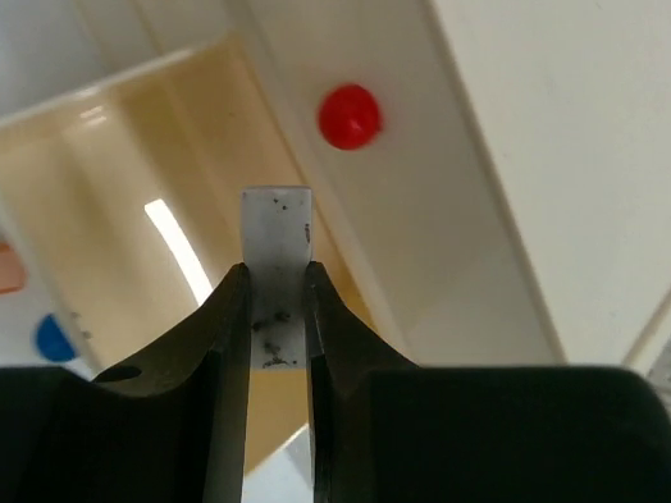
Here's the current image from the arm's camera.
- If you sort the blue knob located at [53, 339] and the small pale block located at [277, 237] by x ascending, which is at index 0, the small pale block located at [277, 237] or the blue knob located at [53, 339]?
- the blue knob
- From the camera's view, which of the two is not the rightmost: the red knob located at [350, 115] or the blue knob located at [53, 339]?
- the blue knob
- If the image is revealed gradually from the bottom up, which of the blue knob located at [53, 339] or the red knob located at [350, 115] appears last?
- the red knob
